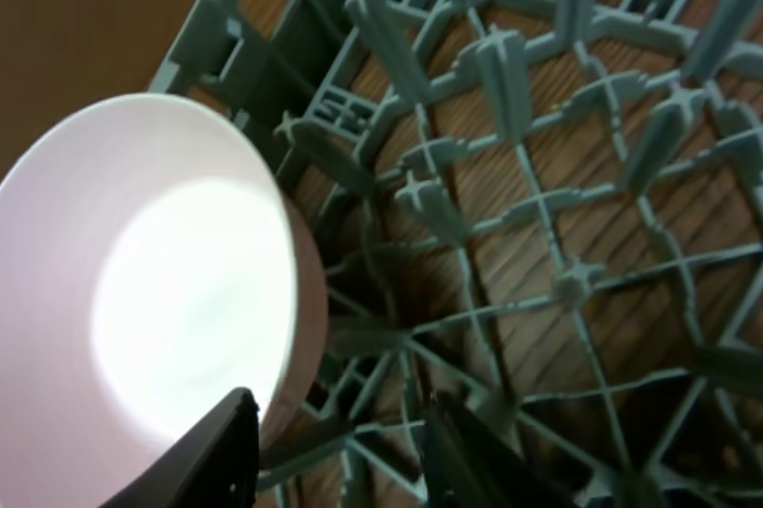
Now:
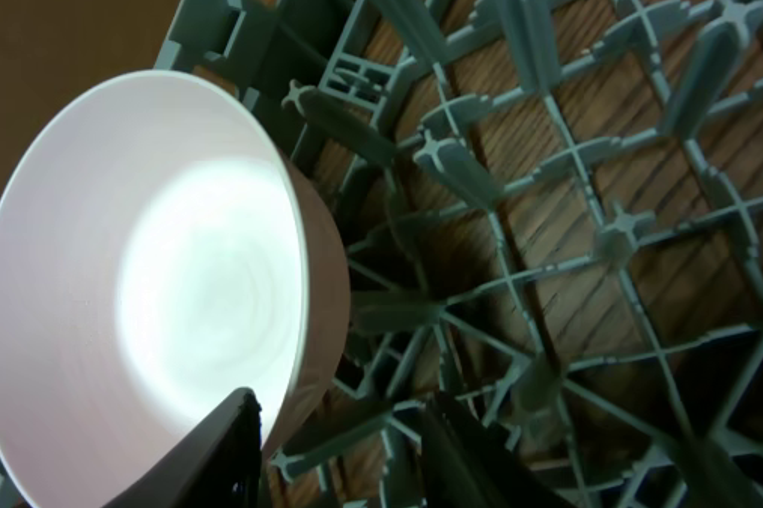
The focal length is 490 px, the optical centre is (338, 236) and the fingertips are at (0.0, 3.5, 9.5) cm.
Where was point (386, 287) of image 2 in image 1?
[356, 313]
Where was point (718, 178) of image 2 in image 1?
[663, 234]
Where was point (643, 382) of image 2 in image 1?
[589, 417]
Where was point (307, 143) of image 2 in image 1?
[290, 167]
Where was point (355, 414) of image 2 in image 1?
[318, 434]
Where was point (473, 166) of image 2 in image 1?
[447, 204]
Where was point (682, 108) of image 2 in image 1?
[636, 169]
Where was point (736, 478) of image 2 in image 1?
out of view
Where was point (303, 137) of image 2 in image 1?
[286, 161]
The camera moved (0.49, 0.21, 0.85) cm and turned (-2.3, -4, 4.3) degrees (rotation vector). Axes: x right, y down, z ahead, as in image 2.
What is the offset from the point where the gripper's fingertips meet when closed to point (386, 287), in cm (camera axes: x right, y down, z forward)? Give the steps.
In image 1: (356, 313)
Lens distortion: small
Corrected for the turn = (356, 313) rotated by (2.3, 4, -4.3) degrees = (395, 290)
Disparity in x = 395 − 386 = 9 px, too small to triangulate
Depth by eye ≈ 22.3 cm
Right of the camera = (x − centre x) × depth ÷ focal length = (386 − 338) × 22.3 ÷ 490 = 2.2 cm
Down from the camera = (y − centre y) × depth ÷ focal length = (287 − 236) × 22.3 ÷ 490 = 2.3 cm
From the fingertips = (right, down, depth) − fingertips = (2.2, 2.3, 22.3) − (0.0, 3.5, 9.5) = (2.2, -1.2, 12.8) cm
Would the fingertips close on that exact spot? no
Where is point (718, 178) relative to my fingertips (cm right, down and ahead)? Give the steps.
In image 1: (663, 234)
Lens distortion: small
Corrected for the turn = (663, 234) rotated by (2.3, 4, -4.3) degrees = (714, 187)
Disparity in y = 187 − 178 = 9 px, too small to triangulate
Depth by eye ≈ 16.7 cm
Right of the camera ≈ 13.1 cm
Down from the camera ≈ -2.0 cm
From the fingertips = (right, down, depth) − fingertips = (13.1, -2.0, 16.7) − (0.0, 3.5, 9.5) = (13.1, -5.5, 7.2) cm
Would the fingertips close on that exact spot? no
